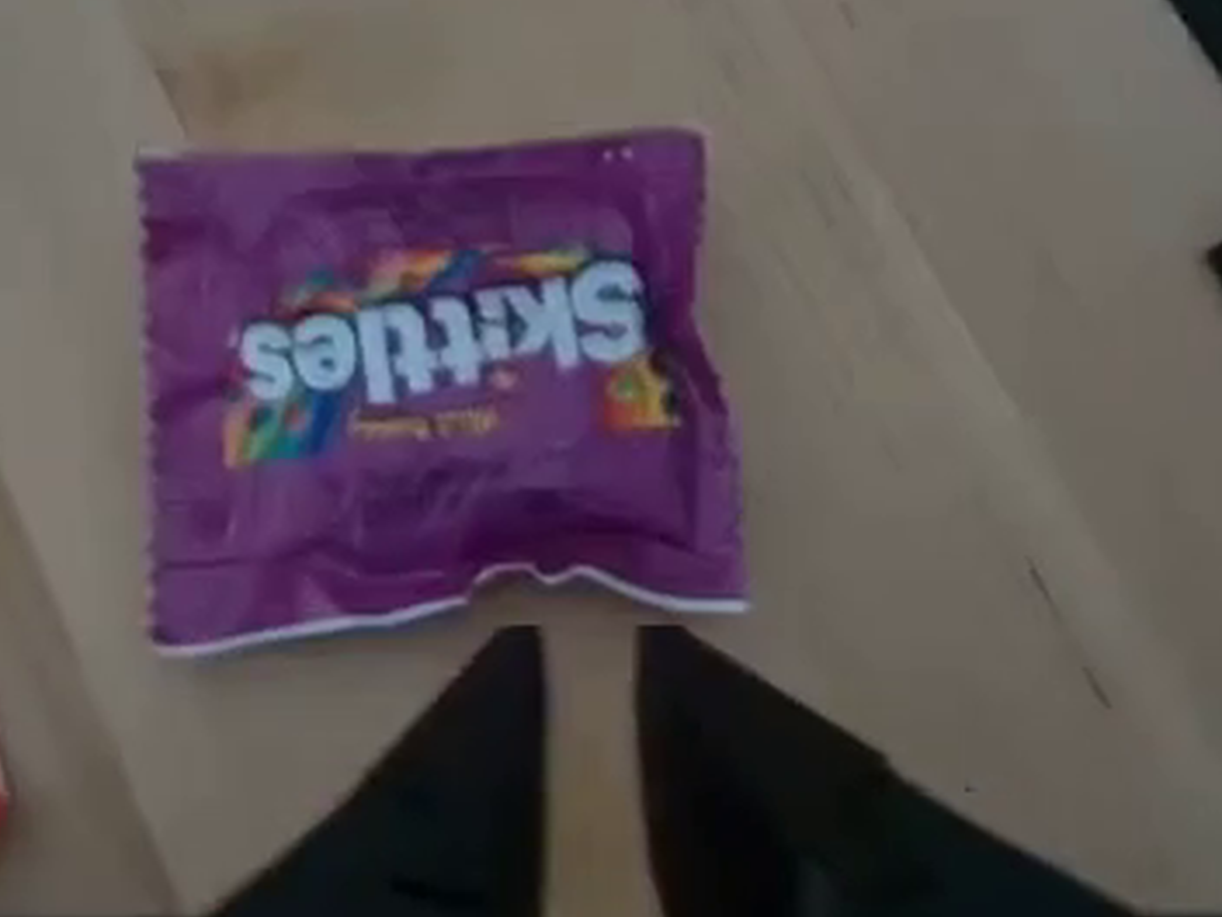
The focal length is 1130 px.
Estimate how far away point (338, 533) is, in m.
0.151
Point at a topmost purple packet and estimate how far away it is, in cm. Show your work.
Location: (439, 408)
Edges: (149, 406), (714, 375)
Size in the image = sqrt((714 - 149)**2 + (406 - 375)**2) = 566 px
Actual size ~ 7.9 cm
Distance from the camera = focal length * actual size / size in the image = 1130 * 7.9 / 566 = 15.8 cm
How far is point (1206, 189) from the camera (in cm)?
17.2
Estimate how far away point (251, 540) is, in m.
0.152
